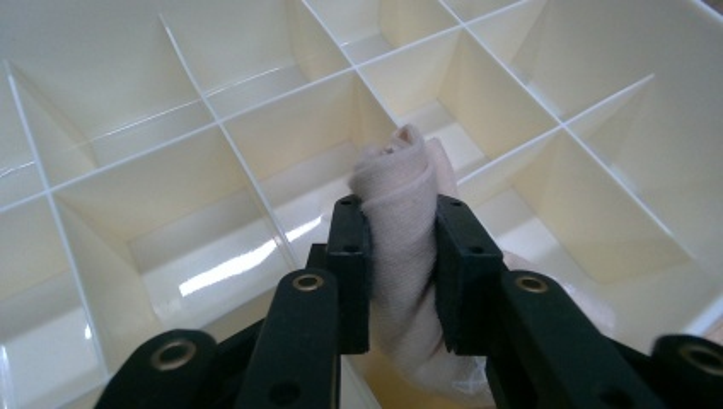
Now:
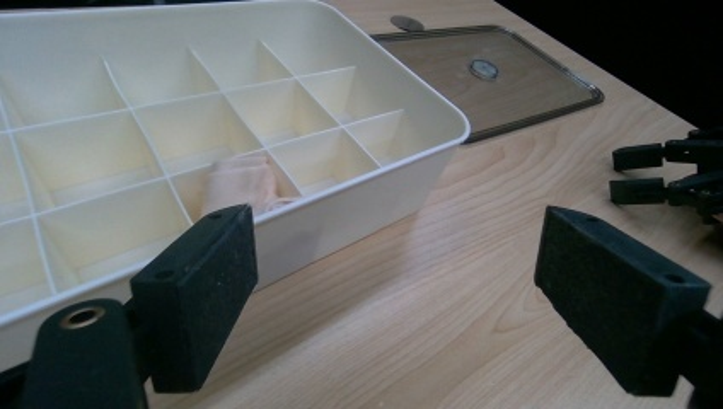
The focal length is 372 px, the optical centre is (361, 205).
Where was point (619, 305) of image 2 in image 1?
on the gripper
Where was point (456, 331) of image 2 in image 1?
out of view
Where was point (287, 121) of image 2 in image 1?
[434, 90]
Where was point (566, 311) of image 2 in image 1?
on the gripper
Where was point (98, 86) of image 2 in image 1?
[160, 62]
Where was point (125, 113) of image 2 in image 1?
[215, 127]
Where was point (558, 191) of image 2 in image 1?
out of view
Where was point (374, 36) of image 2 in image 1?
out of view
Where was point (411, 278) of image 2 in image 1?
hidden
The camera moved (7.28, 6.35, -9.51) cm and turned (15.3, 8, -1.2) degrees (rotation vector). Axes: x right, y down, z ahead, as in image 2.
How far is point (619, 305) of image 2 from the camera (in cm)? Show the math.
Match in image 1: it moves with the camera, so can't triangulate
Estimated depth ≈ 7.0 cm
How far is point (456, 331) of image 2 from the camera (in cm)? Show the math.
Match in image 1: out of view, so can't triangulate
Estimated depth ≈ 22.8 cm
